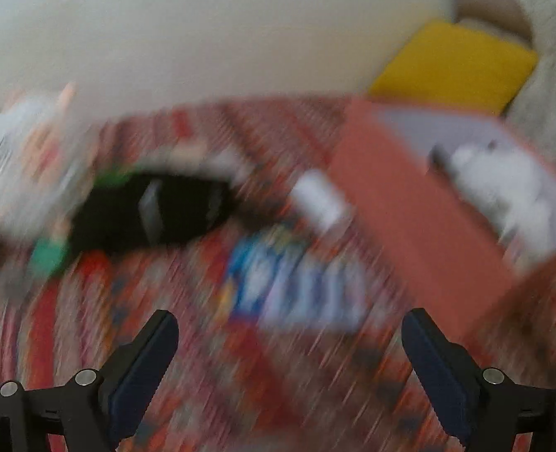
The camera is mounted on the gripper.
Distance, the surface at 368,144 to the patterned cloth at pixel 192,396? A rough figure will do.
About 13 inches.
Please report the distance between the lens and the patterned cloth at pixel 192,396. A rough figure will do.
About 9 inches.
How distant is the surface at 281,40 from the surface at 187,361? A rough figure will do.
About 26 inches.
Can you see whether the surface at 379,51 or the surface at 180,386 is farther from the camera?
The surface at 379,51.
